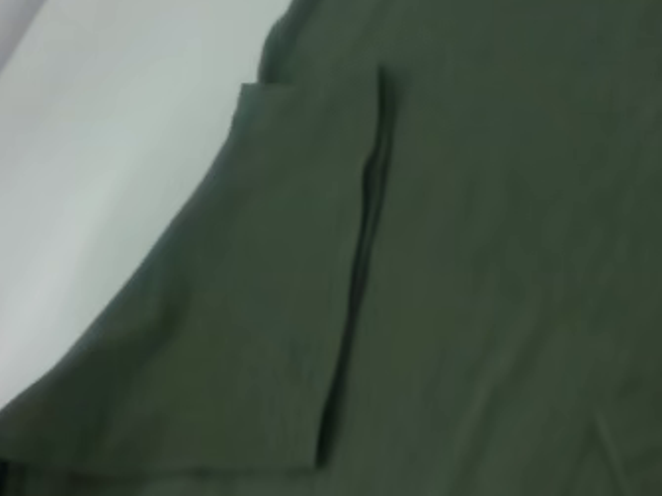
[request] how far away is pixel [516, 95] from the camera in this shot
I need it in cm.
[reply] 45.0 cm
[request] what is distance between pixel [327, 210] and pixel [176, 172]
I need it in cm.
[reply] 14.1 cm
[request] What's the length of the vector from pixel [447, 253] to pixel [583, 26]? I need it in cm.
[reply] 9.9 cm
[request] depth of pixel [459, 24]
I need it in cm.
[reply] 49.6 cm
[request] How far is pixel [176, 172] from me, looking through this camera? I need it in cm.
[reply] 60.8 cm
